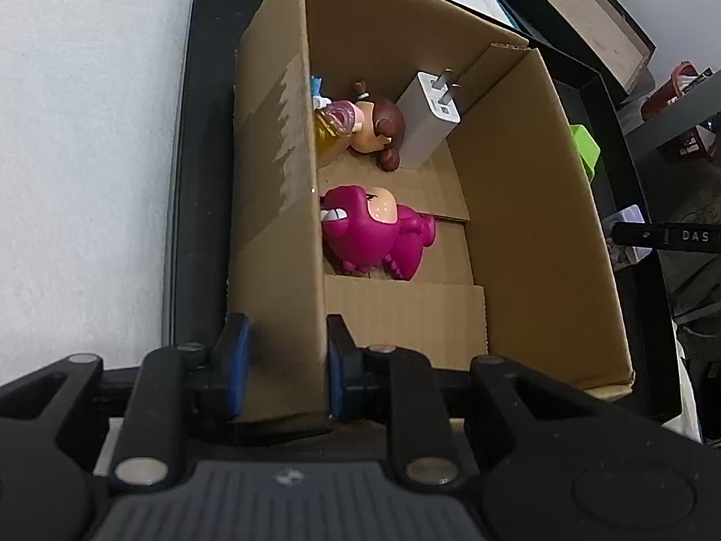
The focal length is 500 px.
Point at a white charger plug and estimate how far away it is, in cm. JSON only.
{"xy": [433, 120], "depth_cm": 25.8}
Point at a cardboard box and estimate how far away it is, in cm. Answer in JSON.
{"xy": [546, 190], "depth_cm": 23.3}
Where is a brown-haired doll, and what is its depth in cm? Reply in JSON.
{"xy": [376, 127], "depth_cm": 26.4}
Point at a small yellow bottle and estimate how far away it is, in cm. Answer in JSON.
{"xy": [331, 127], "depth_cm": 24.6}
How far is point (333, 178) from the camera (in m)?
0.27
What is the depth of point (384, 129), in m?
0.27
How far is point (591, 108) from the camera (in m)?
0.45
